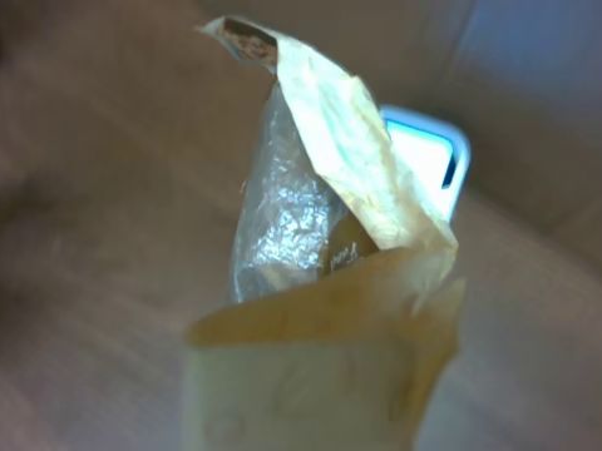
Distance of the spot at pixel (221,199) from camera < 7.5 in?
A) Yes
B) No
B)
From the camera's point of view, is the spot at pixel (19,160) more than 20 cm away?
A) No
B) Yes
B)
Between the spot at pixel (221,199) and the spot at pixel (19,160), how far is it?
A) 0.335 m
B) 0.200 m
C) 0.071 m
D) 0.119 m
B)
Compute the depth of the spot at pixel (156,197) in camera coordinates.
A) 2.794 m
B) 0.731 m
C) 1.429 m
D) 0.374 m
D)
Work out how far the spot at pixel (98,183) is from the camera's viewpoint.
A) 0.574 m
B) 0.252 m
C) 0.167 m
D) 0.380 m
D)
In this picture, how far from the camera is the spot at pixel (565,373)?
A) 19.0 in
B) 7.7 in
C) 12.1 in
C)
